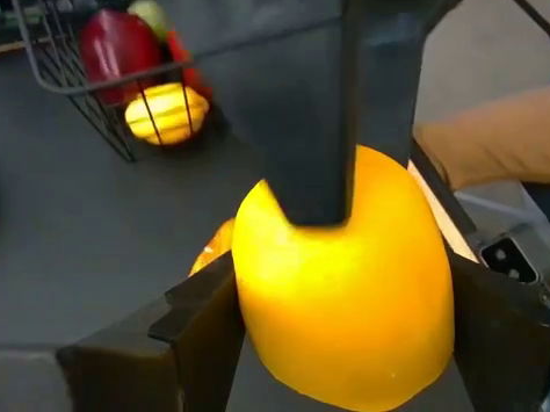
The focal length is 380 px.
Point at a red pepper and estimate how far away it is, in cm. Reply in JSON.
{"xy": [121, 51], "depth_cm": 32.3}
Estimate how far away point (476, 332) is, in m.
0.086
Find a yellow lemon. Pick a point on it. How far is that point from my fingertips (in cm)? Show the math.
Where the fingertips would meet: at (343, 272), depth ~ 11.0 cm
Yellow lemon: at (345, 286), depth ~ 7.6 cm
Ahead = object depth - fingertip depth = 7.6 - 11.0 = -3.4 cm
Right of the fingertips ~ -0.3 cm
Down from the fingertips ~ -0.3 cm
Distance = sqrt(ahead**2 + right**2 + down**2) = sqrt((-3.4)**2 + (-0.3)**2 + (-0.3)**2) = 3.4 cm
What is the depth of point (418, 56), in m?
0.127
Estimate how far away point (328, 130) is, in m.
0.066
